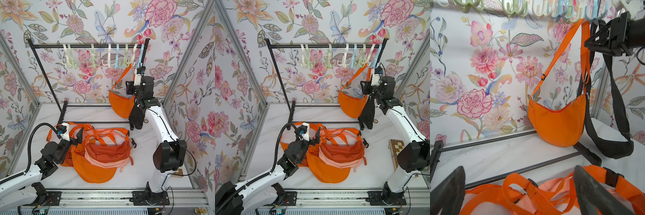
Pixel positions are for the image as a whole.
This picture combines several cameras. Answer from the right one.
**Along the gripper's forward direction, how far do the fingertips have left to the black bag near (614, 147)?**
Around 22.7 centimeters forward.

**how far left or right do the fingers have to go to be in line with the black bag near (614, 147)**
Best guess: 30.5 centimeters right.

